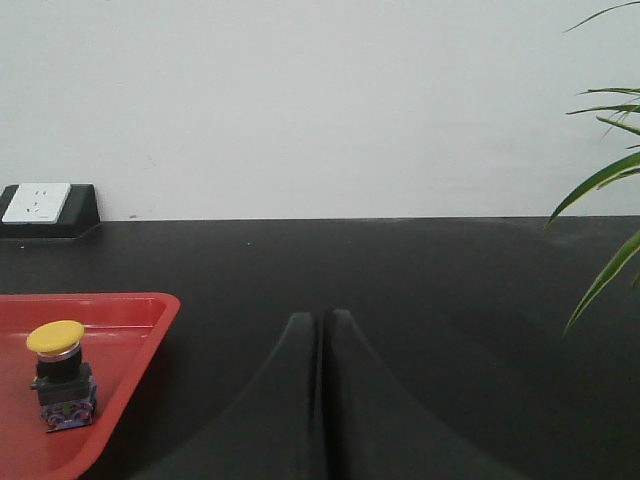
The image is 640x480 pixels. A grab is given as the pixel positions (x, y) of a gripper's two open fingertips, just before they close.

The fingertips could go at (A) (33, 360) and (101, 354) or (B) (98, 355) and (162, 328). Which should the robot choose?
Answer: A

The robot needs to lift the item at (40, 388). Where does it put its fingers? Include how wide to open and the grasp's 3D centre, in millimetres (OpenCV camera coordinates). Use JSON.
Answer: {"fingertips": [[31, 397], [92, 341]], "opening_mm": 73, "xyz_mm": [-193, 108, 379]}

